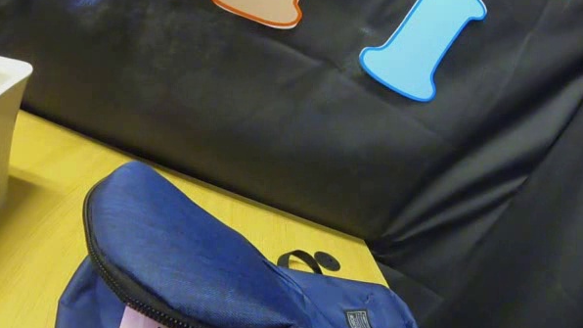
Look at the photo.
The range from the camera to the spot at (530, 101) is 557 mm.
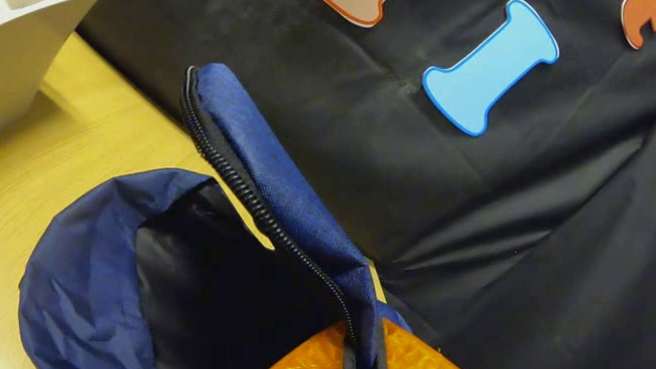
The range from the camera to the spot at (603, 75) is 481 mm.
